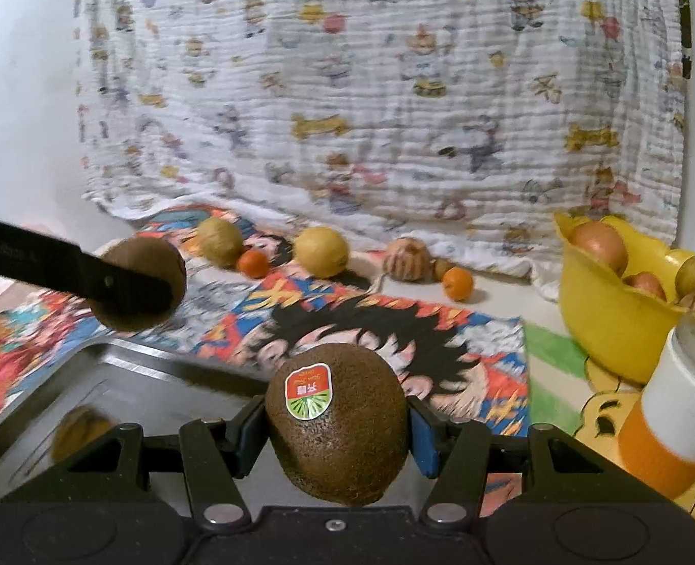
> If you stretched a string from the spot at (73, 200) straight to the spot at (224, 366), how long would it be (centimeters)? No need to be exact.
78 cm
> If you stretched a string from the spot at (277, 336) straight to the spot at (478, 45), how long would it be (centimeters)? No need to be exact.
36 cm
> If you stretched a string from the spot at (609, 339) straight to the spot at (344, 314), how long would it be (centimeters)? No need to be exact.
24 cm
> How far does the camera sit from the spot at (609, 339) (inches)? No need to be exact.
10 in
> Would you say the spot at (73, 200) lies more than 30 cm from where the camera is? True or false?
true
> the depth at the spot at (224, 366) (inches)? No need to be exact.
10 in
